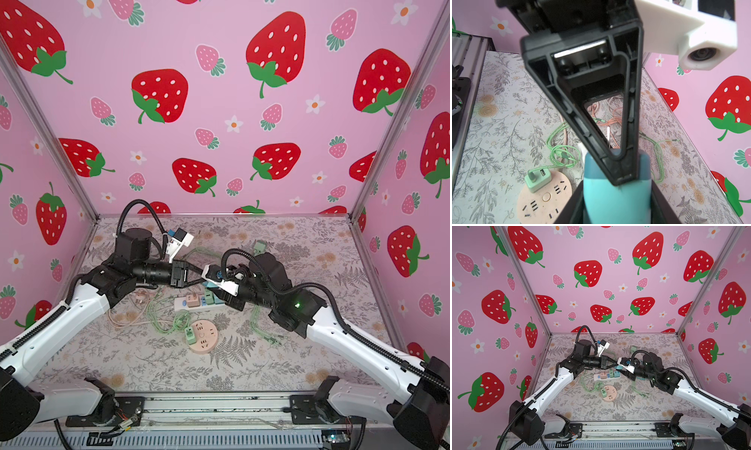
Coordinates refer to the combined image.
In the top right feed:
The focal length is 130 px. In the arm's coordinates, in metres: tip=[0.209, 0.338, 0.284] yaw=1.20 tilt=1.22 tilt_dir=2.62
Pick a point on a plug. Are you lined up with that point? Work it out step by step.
Plug: at (615, 199)
Spot straight below the gripper: (615, 188)
Offset right in the image ≈ -0.007 m
Offset up in the image ≈ -0.010 m
Image right, in the arm's axes = (cos(yaw), sin(yaw)) = (cos(1.20), sin(1.20)) = (0.362, 0.932)
Image up, in the arm's axes = (-sin(yaw), cos(yaw)) = (-0.932, 0.362)
Move = offset right × image right + offset up × image up = -0.007 × (0.362, 0.932) + (-0.010) × (-0.932, 0.362) = (0.007, -0.010) m
Target = tip + move = (0.209, 0.338) + (0.007, -0.010) = (0.216, 0.328) m
Distance to move = √(0.007² + (-0.010)²) = 0.012 m
Lined up (within 0.02 m)? 0.012 < 0.02, so yes
